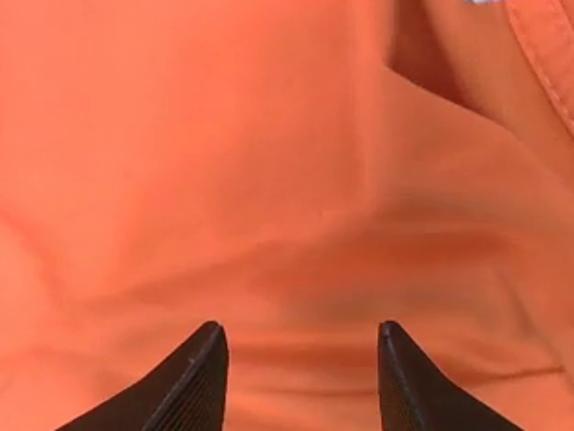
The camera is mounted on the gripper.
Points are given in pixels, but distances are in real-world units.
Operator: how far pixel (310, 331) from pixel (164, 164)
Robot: 5.8 centimeters.
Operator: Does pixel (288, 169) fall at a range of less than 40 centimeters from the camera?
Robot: Yes.
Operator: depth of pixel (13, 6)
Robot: 18.4 centimeters.
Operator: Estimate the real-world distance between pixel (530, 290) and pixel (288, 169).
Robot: 6.5 centimeters.
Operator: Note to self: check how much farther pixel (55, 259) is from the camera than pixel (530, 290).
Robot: 3.8 centimeters.
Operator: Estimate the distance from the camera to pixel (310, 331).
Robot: 19.1 centimeters.
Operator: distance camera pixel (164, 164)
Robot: 18.8 centimeters.
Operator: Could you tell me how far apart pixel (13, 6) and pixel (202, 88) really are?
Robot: 5.2 centimeters.
